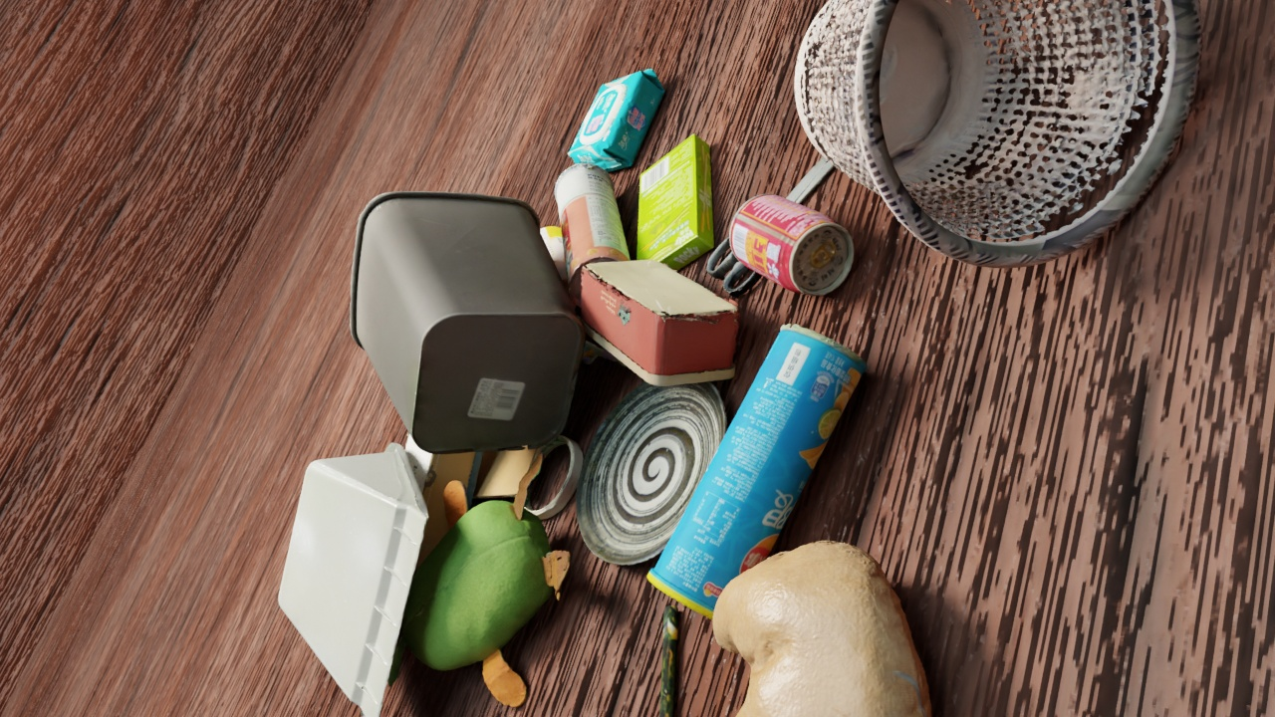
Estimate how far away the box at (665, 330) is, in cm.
81.4
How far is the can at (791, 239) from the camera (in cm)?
75.2
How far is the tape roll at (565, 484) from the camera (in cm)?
90.6
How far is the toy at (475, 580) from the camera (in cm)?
83.8
